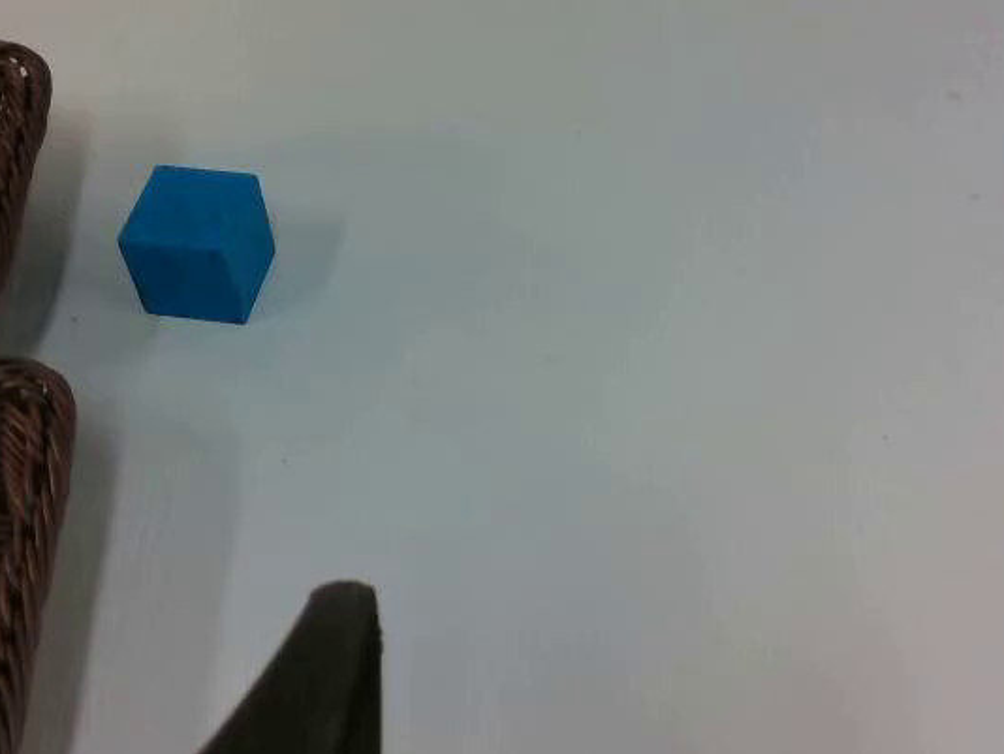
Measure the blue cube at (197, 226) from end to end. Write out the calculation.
Actual size: about 6.8 cm
Edge pixels: (188, 319), (204, 169)
Size in pixels = sqrt((204 - 188)^2 + (319 - 169)^2) = 151 px
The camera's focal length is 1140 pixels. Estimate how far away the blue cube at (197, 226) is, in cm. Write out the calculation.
Distance = focal length * actual size / size in pixels = 1140 * 6.8 / 151 = 51.3 cm
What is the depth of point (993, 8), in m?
0.634
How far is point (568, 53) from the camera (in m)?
0.634
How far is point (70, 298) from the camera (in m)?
0.539
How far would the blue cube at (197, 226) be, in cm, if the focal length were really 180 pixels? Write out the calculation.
Distance = focal length * actual size / size in pixels = 180 * 6.8 / 151 = 8.1 cm
